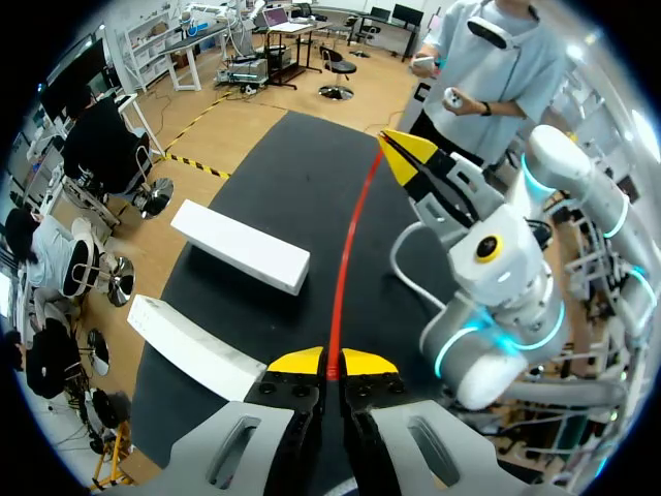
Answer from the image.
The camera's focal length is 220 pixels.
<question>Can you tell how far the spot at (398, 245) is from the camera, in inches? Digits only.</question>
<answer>18.6</answer>
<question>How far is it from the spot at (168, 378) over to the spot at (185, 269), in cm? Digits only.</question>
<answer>26.2</answer>
